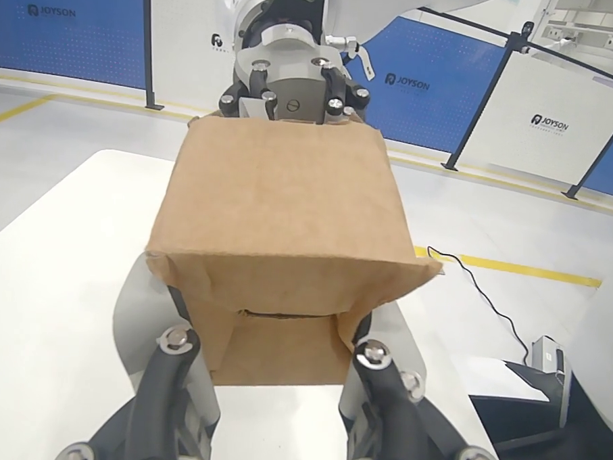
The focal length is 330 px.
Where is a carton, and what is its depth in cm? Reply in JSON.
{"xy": [278, 210], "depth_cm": 10.0}
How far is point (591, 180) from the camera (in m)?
3.277
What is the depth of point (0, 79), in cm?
269.8
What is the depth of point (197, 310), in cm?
11.1
